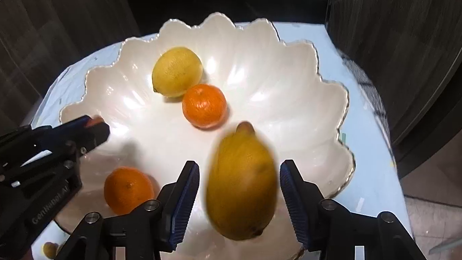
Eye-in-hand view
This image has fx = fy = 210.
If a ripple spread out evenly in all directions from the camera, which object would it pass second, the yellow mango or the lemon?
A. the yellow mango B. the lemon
B

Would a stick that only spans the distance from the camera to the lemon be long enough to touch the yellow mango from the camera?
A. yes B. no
A

